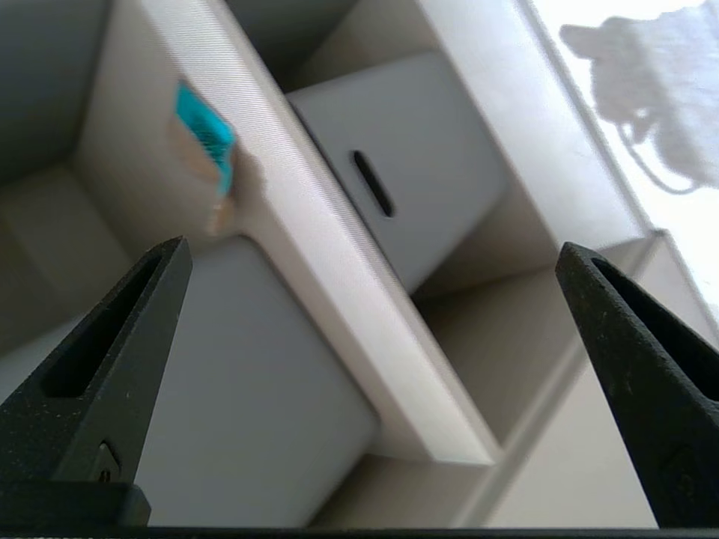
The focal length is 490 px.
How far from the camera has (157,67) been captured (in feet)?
1.35

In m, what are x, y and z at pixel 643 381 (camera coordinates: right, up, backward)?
(0.054, -0.021, -0.095)

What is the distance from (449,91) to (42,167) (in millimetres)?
535

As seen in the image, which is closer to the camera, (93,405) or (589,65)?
(93,405)

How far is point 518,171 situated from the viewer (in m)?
0.69

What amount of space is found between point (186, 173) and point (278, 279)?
5.52 inches

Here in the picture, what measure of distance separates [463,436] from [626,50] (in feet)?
1.59

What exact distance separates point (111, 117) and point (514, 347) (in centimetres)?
49.5

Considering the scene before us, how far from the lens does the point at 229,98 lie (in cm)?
37.7

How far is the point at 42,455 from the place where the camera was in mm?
65

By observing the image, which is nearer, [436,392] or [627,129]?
[436,392]

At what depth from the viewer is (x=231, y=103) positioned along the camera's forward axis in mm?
380

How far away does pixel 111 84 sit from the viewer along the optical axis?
47.0 cm

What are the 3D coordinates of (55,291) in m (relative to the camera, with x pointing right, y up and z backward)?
(-0.400, -0.029, -0.619)

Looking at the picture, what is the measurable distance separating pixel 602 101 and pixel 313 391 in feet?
1.66

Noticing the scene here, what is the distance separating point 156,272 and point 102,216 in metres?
0.63

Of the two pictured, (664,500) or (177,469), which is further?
(177,469)

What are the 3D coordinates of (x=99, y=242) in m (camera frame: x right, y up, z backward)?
(-0.365, 0.037, -0.665)

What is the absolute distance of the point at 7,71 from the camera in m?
0.38

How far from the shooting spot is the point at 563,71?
62.9 cm

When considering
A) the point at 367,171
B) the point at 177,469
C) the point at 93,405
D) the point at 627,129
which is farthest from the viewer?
the point at 627,129

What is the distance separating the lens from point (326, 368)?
1.430 ft

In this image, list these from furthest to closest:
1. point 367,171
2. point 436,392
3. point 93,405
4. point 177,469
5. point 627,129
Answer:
point 627,129 > point 367,171 > point 436,392 > point 177,469 > point 93,405
